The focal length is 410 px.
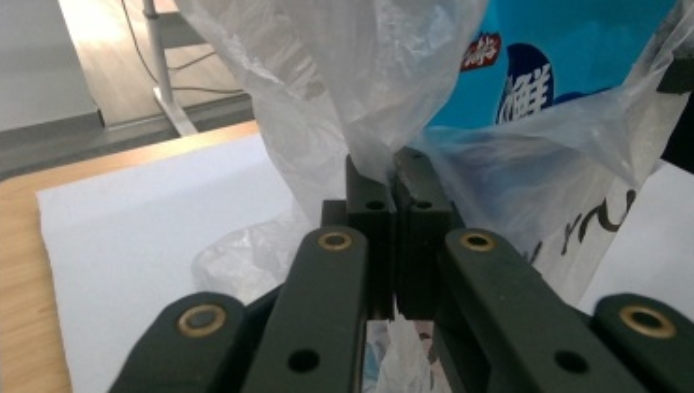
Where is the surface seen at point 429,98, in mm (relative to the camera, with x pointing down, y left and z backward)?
(-25, -21, -104)

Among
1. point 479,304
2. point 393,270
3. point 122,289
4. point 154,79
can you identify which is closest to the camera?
point 479,304

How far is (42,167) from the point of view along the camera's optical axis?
4.565ft

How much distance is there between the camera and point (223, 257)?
34.3 centimetres

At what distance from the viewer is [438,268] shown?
0.084m

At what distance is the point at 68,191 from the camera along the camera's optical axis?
413 millimetres

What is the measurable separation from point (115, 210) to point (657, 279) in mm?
537

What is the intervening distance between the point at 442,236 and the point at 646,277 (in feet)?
1.372

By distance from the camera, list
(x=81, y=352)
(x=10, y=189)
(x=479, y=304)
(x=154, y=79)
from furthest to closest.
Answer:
(x=154, y=79)
(x=10, y=189)
(x=81, y=352)
(x=479, y=304)

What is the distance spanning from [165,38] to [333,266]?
1.830m

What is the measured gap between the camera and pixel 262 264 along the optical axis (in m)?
0.338

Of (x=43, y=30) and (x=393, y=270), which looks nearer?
(x=393, y=270)

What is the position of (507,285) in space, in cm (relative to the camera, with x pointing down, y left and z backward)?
(1.4, -2.6, -6.5)

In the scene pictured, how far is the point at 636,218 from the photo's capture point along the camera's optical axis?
46.3cm

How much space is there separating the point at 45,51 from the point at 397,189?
5.648 feet

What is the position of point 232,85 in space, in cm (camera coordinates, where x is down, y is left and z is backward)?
(-55.6, 56.8, -202.4)

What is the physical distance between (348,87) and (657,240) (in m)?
0.486

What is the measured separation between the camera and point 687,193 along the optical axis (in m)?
0.515

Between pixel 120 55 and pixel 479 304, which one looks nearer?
pixel 479 304

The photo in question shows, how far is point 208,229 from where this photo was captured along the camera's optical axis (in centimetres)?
39.0

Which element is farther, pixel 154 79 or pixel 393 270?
pixel 154 79

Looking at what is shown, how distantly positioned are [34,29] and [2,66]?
16.0cm

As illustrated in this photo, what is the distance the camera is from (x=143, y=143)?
5.109ft
